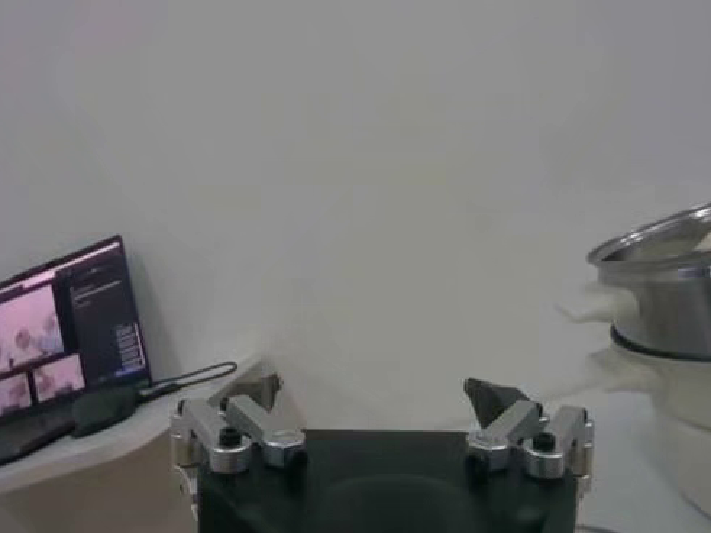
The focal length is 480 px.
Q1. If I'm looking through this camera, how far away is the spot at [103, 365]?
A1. about 78.6 cm

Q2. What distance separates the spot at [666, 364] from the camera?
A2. about 34.2 cm

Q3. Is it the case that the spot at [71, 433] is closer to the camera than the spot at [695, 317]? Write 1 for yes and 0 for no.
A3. 0

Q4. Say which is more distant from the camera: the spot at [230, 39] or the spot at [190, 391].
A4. the spot at [230, 39]

